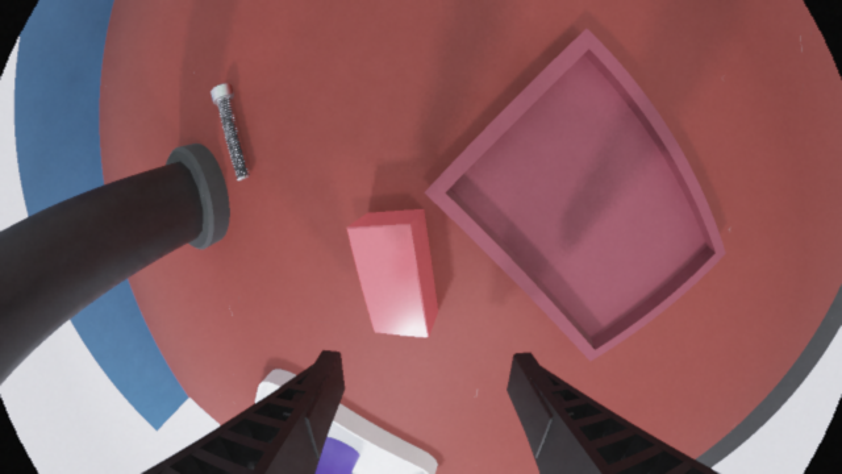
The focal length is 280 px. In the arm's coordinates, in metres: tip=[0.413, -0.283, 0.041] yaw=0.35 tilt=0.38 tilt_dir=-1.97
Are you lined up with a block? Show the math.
Block: pixel (395, 271)
Where the gripper would land: (452, 300)
Offset right in the picture ≈ -0.025 m
Offset up in the picture ≈ 0.028 m
Picture right, in the arm's axes = (cos(yaw), sin(yaw)) = (cos(0.35), sin(0.35)) = (0.939, 0.343)
Picture up, in the arm's axes = (-sin(yaw), cos(yaw)) = (-0.343, 0.939)
Move = offset right · picture right + offset up · picture up = -0.025 · (0.939, 0.343) + 0.028 · (-0.343, 0.939) = (-0.033, 0.018) m
Goal = tip + move = (0.413, -0.283) + (-0.033, 0.018) = (0.380, -0.265) m
Length of the move = √((-0.033)² + 0.018²) = 0.038 m
Lined up (within 0.02 m)? 0.038 ≥ 0.02, so no
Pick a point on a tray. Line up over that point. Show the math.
Tray: pixel (584, 200)
Where the gripper would land: (452, 300)
Offset right in the picture ≈ 0.060 m
Offset up in the picture ≈ 0.066 m
Picture right, in the arm's axes = (cos(yaw), sin(yaw)) = (cos(0.35), sin(0.35)) = (0.939, 0.343)
Picture up, in the arm's axes = (-sin(yaw), cos(yaw)) = (-0.343, 0.939)
Move = offset right · picture right + offset up · picture up = 0.060 · (0.939, 0.343) + 0.066 · (-0.343, 0.939) = (0.034, 0.083) m
Goal = tip + move = (0.413, -0.283) + (0.034, 0.083) = (0.447, -0.200) m
Length of the move = √(0.034² + 0.083²) = 0.090 m
Already lined up (within 0.02 m)? 0.090 ≥ 0.02, so no
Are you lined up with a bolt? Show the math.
Bolt: pixel (229, 125)
Where the gripper would land: (452, 300)
Offset right in the picture ≈ -0.148 m
Offset up in the picture ≈ 0.103 m
Picture right, in the arm's axes = (cos(yaw), sin(yaw)) = (cos(0.35), sin(0.35)) = (0.939, 0.343)
Picture up, in the arm's axes = (-sin(yaw), cos(yaw)) = (-0.343, 0.939)
Move = offset right · picture right + offset up · picture up = -0.148 · (0.939, 0.343) + 0.103 · (-0.343, 0.939) = (-0.174, 0.046) m
Goal = tip + move = (0.413, -0.283) + (-0.174, 0.046) = (0.239, -0.237) m
Length of the move = √((-0.174)² + 0.046²) = 0.180 m
Lined up (within 0.02 m)? 0.180 ≥ 0.02, so no
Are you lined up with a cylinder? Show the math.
Cylinder: pixel (337, 457)
Where the gripper would land: (452, 300)
Offset right in the picture ≈ -0.114 m
Offset up in the picture ≈ -0.265 m
Picture right, in the arm's axes = (cos(yaw), sin(yaw)) = (cos(0.35), sin(0.35)) = (0.939, 0.343)
Picture up, in the arm's axes = (-sin(yaw), cos(yaw)) = (-0.343, 0.939)
Move = offset right · picture right + offset up · picture up = -0.114 · (0.939, 0.343) + (-0.265) · (-0.343, 0.939) = (-0.016, -0.288) m
Goal = tip + move = (0.413, -0.283) + (-0.016, -0.288) = (0.397, -0.571) m
Length of the move = √((-0.016)² + (-0.288)²) = 0.288 m
Lined up (within 0.02 m)? 0.288 ≥ 0.02, so no
